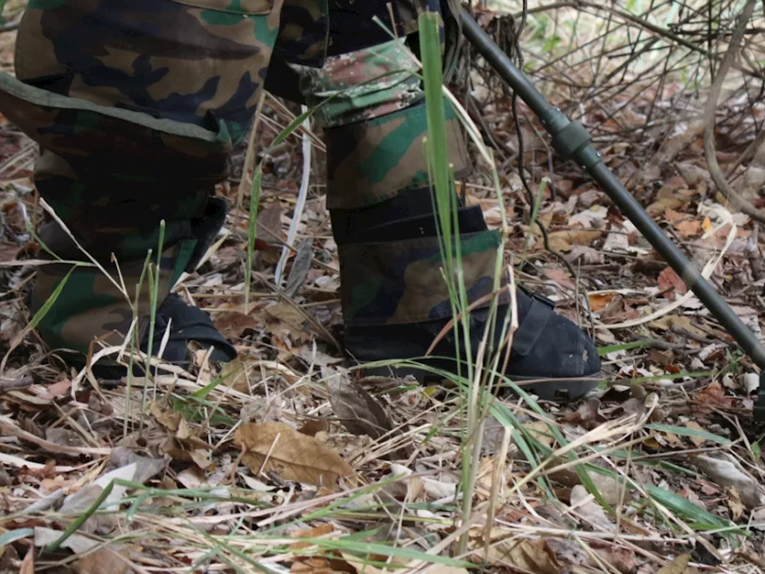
[request] I want to know how far the metal detector lower rod at [613, 187] is from the camera. Use metres.
[reply] 1.73 m
[request] I want to know how far the black combat boot at [423, 305] is from the camera. Use metres.
[reply] 1.76 m
[request] I want to know how far the boot sole at [525, 383] is from the camera. Use metres.
[reply] 1.64 m
[request] I want to know how far the camouflage trouser leg at [389, 190] is from the camera. Use metres.
[reply] 1.73 m
